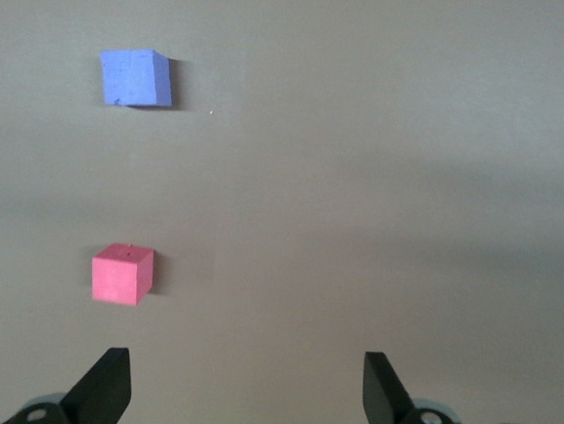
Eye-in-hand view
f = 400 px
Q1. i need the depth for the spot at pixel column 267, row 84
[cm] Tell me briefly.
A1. Around 50.0 centimeters.

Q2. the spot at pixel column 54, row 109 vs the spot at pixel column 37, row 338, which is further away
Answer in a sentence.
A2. That's the spot at pixel column 37, row 338.

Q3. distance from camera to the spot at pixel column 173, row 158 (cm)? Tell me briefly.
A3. Roughly 52.5 centimeters.

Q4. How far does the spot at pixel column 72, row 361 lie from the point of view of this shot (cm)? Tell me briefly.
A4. 60.1 centimeters, roughly.

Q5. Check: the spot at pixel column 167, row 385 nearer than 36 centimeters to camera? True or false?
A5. false

